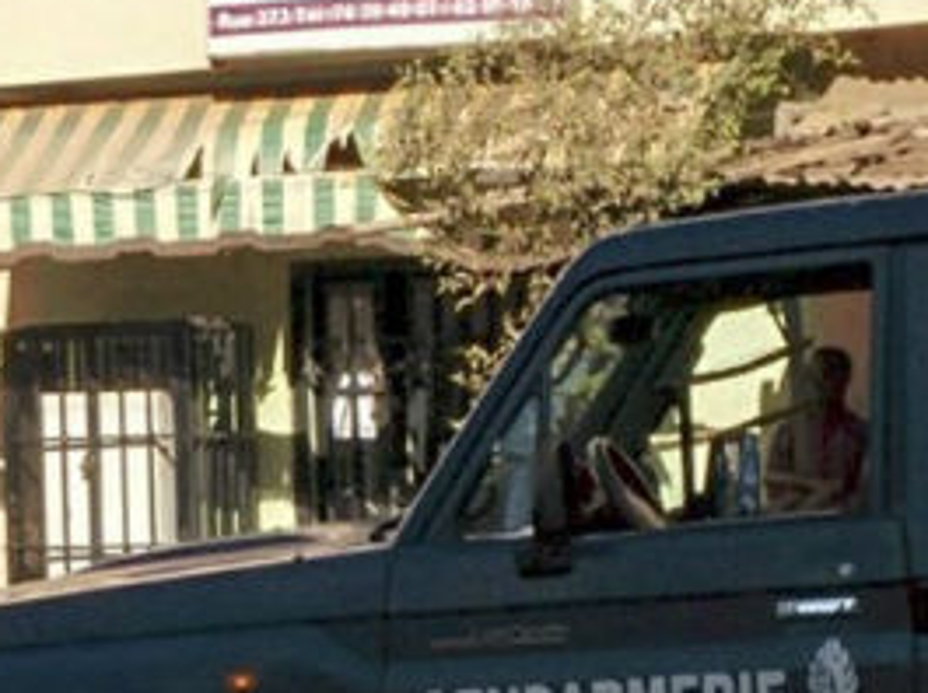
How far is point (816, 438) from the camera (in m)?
7.691
